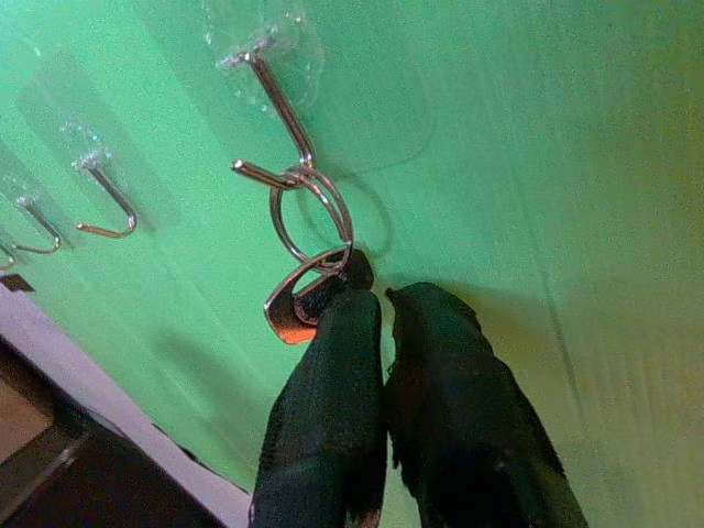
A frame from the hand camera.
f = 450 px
### Depth reading at the spot at pixel (585, 230)?
7.1 cm

### From the camera, how far is the spot at pixel (167, 359)?
23.4 cm

### Which is further into the scene, the spot at pixel (113, 304) or the spot at pixel (561, 113)?
the spot at pixel (113, 304)

### Looking at this photo, what's the depth of the spot at pixel (381, 75)?
7.0 cm

### Find the distance between the spot at pixel (113, 304) and the spot at pixel (443, 275).
19.1 cm

### The spot at pixel (460, 235) — depth?
8.4 cm

